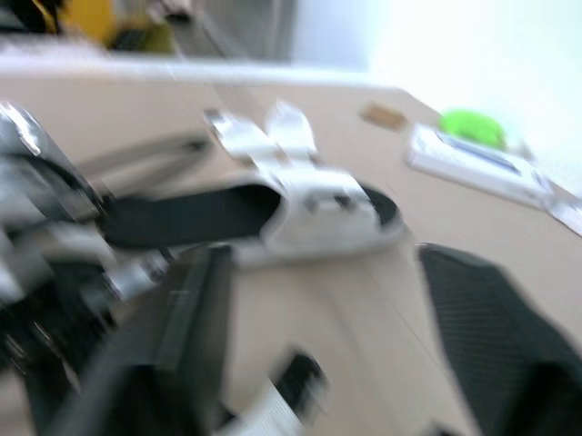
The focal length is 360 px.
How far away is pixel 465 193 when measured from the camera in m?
0.469

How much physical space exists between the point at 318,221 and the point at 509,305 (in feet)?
0.672

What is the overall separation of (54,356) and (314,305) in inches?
6.50

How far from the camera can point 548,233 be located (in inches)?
16.81

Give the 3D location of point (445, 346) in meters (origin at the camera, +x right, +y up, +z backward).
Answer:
(0.038, -0.031, -0.087)

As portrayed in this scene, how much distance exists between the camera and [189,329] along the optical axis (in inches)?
2.37

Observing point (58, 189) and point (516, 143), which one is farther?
point (516, 143)

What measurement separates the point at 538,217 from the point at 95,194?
1.661 feet

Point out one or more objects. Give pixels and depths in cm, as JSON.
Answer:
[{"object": "blurred sandal", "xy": [309, 204], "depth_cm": 25.8}]

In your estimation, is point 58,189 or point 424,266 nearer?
point 424,266

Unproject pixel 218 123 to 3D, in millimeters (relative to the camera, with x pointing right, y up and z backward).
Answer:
(-94, 124, -453)

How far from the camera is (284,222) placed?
0.260 m

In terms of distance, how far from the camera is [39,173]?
168 mm

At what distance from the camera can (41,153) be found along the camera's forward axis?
0.555 ft

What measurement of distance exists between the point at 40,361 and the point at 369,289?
22.1cm

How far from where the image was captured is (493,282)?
0.234ft

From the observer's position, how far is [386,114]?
635mm

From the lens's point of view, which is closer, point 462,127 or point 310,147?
point 310,147
